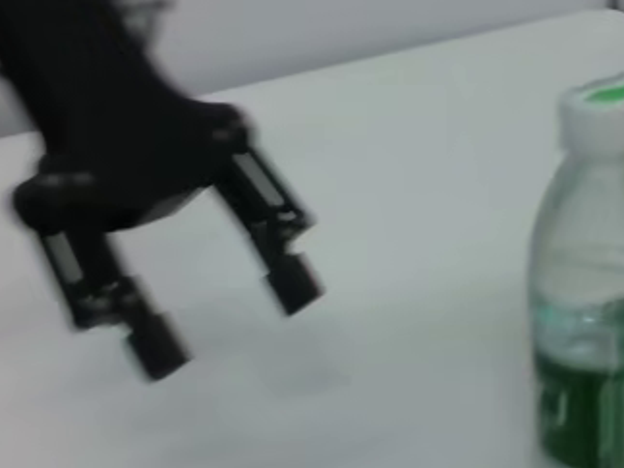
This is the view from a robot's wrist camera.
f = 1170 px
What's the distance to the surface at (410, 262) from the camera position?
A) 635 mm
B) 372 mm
A)
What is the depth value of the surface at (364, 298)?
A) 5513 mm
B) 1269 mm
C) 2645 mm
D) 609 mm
D)
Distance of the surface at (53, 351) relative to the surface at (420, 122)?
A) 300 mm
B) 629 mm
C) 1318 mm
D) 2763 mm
A)
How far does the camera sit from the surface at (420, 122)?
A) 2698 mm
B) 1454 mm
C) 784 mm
C)
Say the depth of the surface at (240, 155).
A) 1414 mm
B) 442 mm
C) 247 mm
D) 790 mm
B)
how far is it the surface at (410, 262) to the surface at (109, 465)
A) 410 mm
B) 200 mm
B)
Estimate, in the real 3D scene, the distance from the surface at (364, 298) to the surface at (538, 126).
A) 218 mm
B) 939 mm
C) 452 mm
A)
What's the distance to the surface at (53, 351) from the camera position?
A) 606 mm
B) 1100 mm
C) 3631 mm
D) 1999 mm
A)
